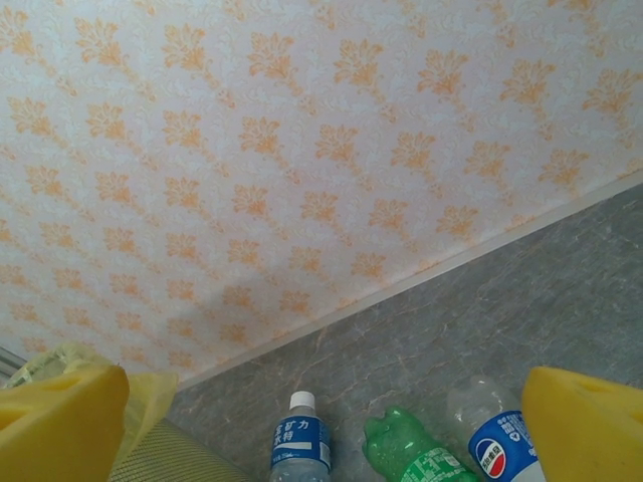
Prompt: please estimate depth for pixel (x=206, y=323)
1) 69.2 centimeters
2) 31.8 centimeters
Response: 1

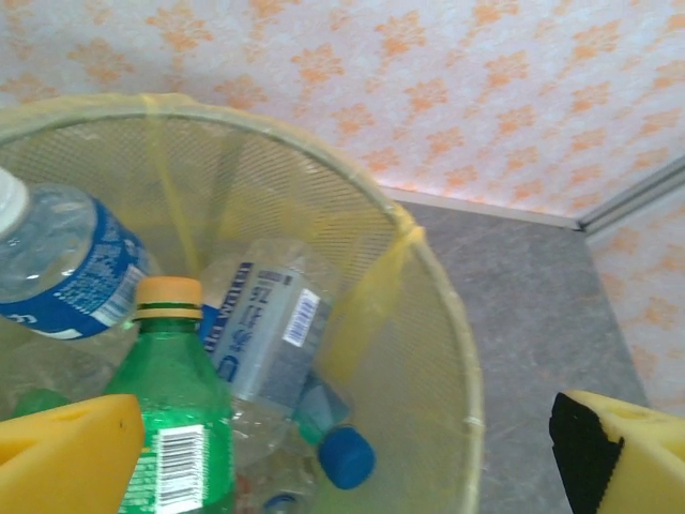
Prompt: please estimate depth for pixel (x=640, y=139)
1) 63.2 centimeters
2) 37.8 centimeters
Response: 1

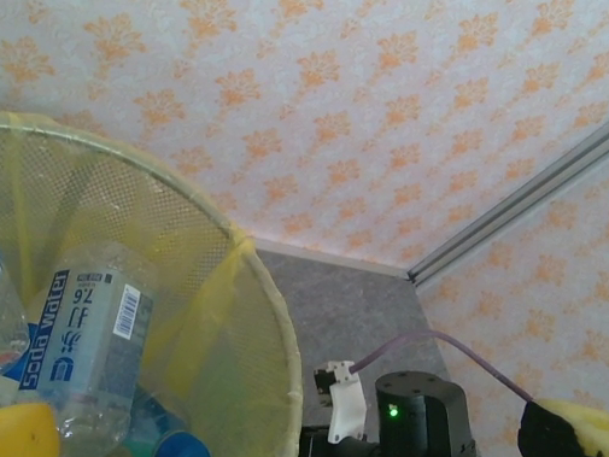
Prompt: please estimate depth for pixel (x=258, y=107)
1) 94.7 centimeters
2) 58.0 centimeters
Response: 2

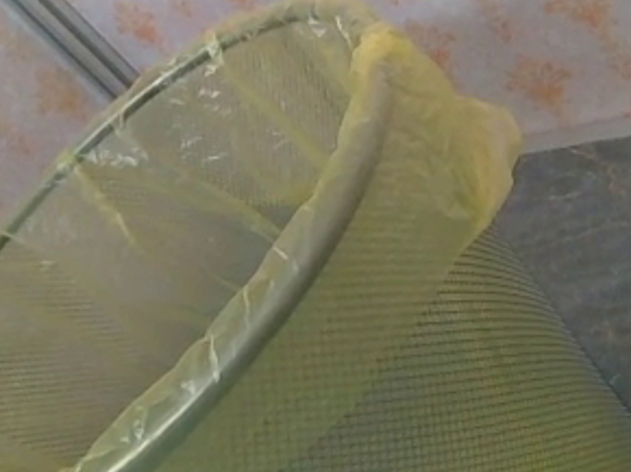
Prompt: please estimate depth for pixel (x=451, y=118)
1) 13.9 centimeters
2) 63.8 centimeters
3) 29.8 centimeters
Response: 3

